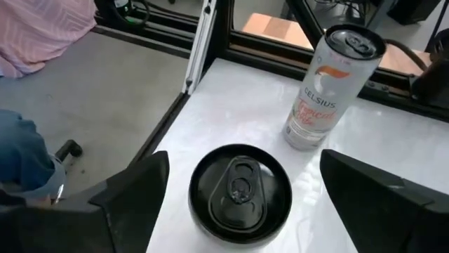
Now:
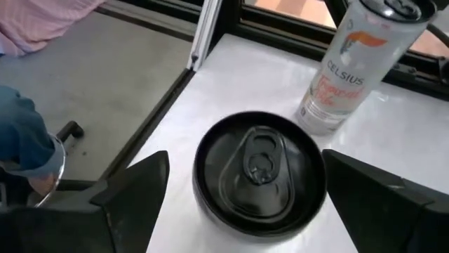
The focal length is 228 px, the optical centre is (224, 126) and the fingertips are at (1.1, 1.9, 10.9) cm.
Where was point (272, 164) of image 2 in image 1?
[249, 187]
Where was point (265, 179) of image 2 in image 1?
[244, 199]
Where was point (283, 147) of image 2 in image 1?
[259, 173]
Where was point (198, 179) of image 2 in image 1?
[192, 199]
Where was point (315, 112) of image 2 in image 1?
[298, 131]
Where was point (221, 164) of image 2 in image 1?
[210, 189]
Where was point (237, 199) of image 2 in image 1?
[223, 216]
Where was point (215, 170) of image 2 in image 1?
[206, 194]
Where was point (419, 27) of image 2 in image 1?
[375, 61]
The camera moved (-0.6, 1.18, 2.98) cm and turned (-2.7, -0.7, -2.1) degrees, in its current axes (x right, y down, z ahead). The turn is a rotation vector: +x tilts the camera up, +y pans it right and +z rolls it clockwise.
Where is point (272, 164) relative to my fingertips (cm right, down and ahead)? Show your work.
In image 1: (249, 187)
Lens distortion: small
Without the rotation = (249, 187) rotated by (2.7, 0.7, 2.1) degrees = (249, 177)
Parallax in x = 249 - 272 = -23 px
Pixels from centre = 249 - 224 = 25 px
Depth = (focal length * move right - pixels from centre * move ahead) / parallax = (228 * (-0.6) - 25 * 2.98) / (-23) = (-136.8 - 74.5) / (-23) = -211.3 / (-23) = 9.2 cm
Right of the camera = (x - centre x) * depth / focal length = (272 - 224) * 9.2 / 228 = 1.9 cm
Down from the camera = (y - centre y) * depth / focal length = (164 - 126) * 9.2 / 228 = 1.5 cm
From the fingertips = (right, down, depth) - fingertips = (1.9, 1.5, 9.2) - (1.1, 1.9, 10.9) = (0.8, -0.4, -1.7) cm
Between the fingers? yes
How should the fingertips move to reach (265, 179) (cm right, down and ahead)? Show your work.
In image 1: (244, 199)
Lens distortion: small
Without the rotation = (244, 199) rotated by (2.7, 0.7, 2.1) degrees = (244, 188)
Parallax in x = 244 - 265 = -21 px
Pixels from centre = 244 - 224 = 20 px
Depth = (focal length * move right - pixels from centre * move ahead) / parallax = (228 * (-0.6) - 20 * 2.98) / (-21) = (-136.8 - 59.6) / (-21) = -196.4 / (-21) = 9.4 cm
Right of the camera = (x - centre x) * depth / focal length = (265 - 224) * 9.4 / 228 = 1.7 cm
Down from the camera = (y - centre y) * depth / focal length = (179 - 126) * 9.4 / 228 = 2.2 cm
From the fingertips = (right, down, depth) - fingertips = (1.7, 2.2, 9.4) - (1.1, 1.9, 10.9) = (0.6, 0.3, -1.5) cm
Between the fingers? yes
